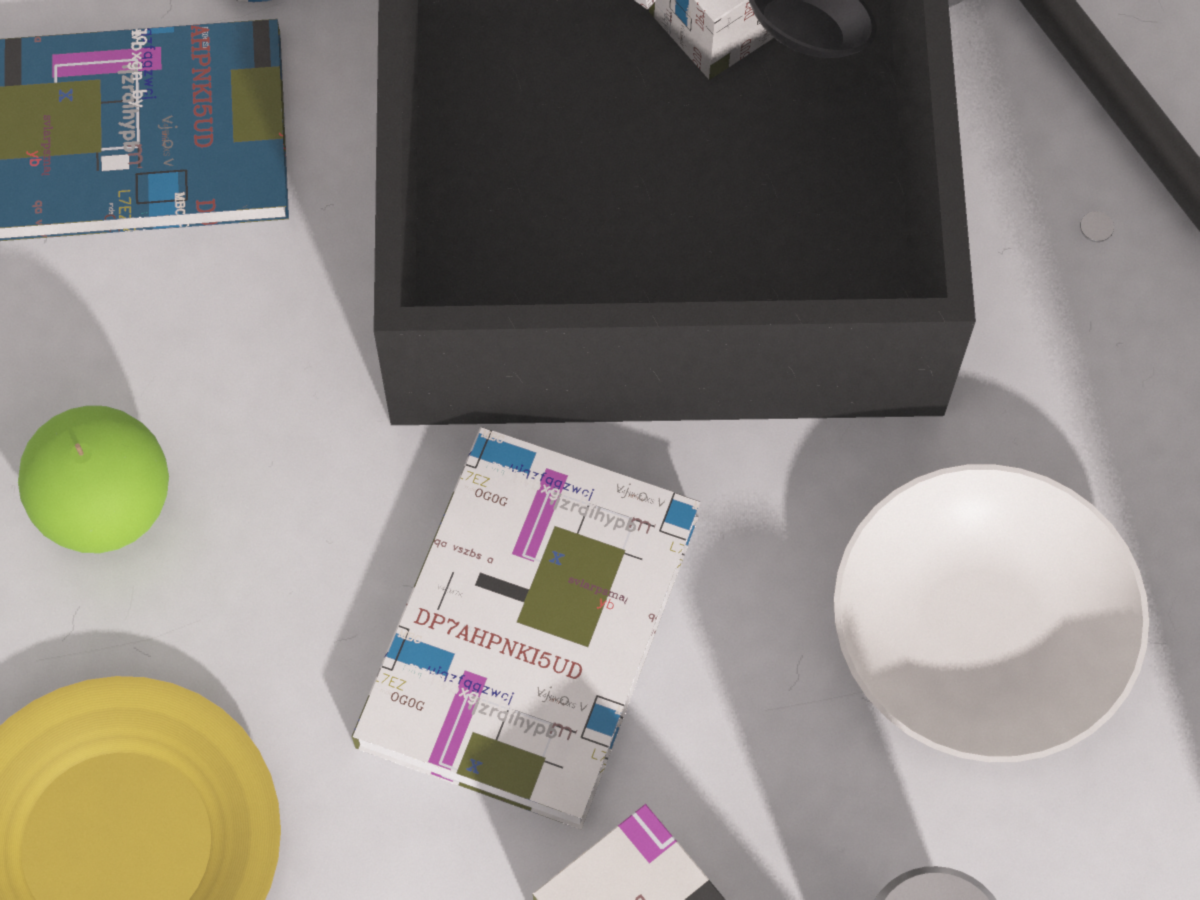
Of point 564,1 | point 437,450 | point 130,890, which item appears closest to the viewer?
point 130,890

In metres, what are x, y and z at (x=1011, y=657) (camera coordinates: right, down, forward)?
(0.214, 0.108, 1.310)

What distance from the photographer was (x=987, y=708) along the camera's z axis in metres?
1.30

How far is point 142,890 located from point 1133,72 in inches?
28.23

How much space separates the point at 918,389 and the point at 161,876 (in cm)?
46.5

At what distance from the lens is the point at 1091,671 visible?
1.30 m

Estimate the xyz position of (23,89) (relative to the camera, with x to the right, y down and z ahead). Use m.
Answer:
(-0.326, -0.204, 1.423)

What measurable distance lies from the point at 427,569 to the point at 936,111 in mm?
354

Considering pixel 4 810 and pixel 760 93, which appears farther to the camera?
pixel 760 93

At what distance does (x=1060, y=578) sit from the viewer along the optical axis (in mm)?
1323

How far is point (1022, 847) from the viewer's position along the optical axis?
4.187ft

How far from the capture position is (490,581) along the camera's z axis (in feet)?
4.28

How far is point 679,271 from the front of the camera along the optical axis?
139.6cm

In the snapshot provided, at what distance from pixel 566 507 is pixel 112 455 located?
0.771 ft

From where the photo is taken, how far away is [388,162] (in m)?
1.29

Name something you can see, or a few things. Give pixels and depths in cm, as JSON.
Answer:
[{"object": "bowl", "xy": [991, 613], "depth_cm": 132.0}]

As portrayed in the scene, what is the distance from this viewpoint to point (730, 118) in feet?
4.70
